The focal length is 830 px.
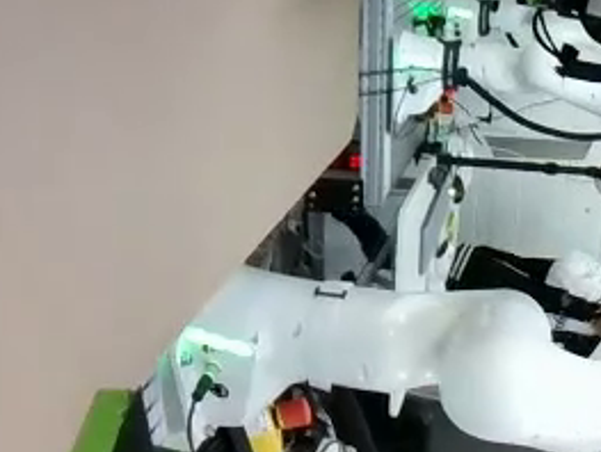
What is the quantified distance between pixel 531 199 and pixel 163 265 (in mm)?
3246

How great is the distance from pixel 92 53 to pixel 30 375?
0.540ft

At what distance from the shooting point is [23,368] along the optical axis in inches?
15.17

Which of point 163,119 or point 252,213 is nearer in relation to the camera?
point 163,119

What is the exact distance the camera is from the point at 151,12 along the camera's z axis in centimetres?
46.1

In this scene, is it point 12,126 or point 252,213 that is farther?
point 252,213

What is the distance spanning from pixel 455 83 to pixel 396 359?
1301mm

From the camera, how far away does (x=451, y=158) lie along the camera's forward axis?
245.5cm

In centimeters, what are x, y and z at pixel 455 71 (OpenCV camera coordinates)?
(38.0, -37.5, 197.6)

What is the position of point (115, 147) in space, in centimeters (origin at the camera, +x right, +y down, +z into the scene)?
(-10.2, -4.3, 44.7)

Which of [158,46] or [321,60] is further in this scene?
[321,60]

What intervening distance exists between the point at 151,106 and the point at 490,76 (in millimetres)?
1570

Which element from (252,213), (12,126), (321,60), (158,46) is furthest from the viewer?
(321,60)

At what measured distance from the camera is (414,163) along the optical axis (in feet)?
7.582

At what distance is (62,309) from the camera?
0.416 m

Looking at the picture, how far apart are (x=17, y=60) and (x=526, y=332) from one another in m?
0.593

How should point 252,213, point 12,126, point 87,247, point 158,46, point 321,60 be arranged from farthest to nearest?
point 321,60
point 252,213
point 158,46
point 87,247
point 12,126

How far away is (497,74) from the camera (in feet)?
6.272

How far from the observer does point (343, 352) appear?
2.758 feet

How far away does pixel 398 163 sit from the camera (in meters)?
2.119

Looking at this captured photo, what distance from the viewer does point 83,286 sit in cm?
43.4

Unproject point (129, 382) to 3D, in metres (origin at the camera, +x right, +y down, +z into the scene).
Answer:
(-0.106, 0.097, 0.500)

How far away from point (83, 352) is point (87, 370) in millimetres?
13
